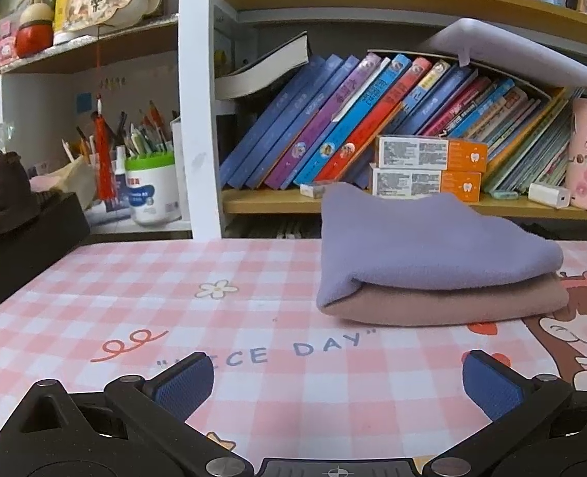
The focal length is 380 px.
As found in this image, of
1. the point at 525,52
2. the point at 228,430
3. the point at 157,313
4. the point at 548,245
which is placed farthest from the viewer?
the point at 525,52

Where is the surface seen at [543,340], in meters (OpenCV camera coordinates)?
(0.183, 0.074, 0.234)

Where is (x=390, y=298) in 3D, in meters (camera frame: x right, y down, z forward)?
(0.067, 0.042, 0.260)

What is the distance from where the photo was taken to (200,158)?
1.476ft

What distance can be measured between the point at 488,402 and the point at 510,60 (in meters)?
0.468

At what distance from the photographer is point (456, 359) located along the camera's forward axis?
0.228 metres

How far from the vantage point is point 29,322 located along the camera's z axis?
29.4cm

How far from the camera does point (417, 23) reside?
1.593 ft

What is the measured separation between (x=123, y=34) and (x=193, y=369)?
52.4 cm

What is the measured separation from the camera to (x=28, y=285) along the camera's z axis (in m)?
0.368

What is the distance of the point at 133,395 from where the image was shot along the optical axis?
85 millimetres

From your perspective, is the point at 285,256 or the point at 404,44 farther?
the point at 404,44

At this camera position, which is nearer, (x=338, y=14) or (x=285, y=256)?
(x=285, y=256)

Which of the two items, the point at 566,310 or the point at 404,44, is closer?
the point at 566,310

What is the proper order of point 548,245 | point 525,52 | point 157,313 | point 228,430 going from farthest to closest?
point 525,52
point 157,313
point 548,245
point 228,430

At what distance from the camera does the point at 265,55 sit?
44.3cm

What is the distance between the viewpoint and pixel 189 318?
30.1cm

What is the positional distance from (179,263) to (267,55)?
271 millimetres

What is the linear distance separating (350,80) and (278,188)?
0.180 meters

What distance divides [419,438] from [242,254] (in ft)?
0.974

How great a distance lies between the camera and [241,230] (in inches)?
20.28

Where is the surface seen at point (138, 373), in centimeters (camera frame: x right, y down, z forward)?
(-10.6, 8.8, 23.2)

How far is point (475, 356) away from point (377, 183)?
367mm
